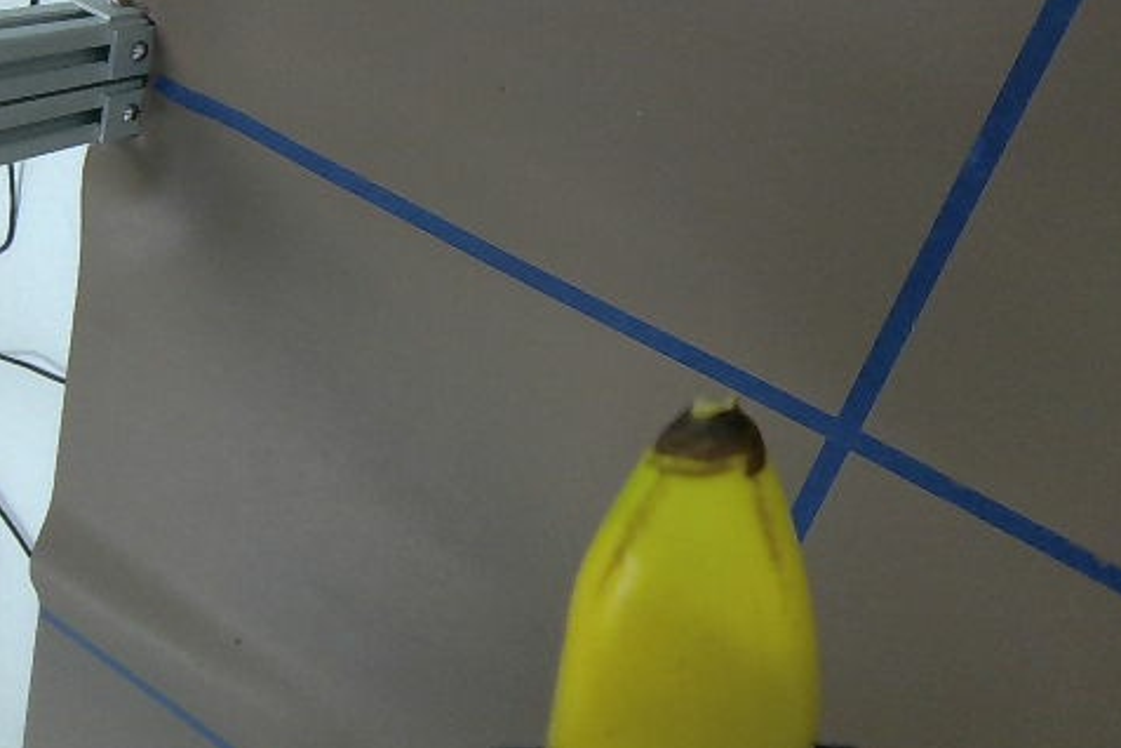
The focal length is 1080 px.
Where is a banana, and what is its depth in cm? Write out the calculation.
Pixel: (687, 683)
Opposite edges: (574, 591), (807, 591)
Size in pixels = 807 - 574 = 233 px
Physical size: about 3.2 cm
Depth = focal length * physical size / size in pixels = 1080 * 3.2 / 233 = 14.8 cm
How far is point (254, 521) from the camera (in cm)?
59.8
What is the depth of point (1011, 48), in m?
0.37
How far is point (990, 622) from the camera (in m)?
0.43
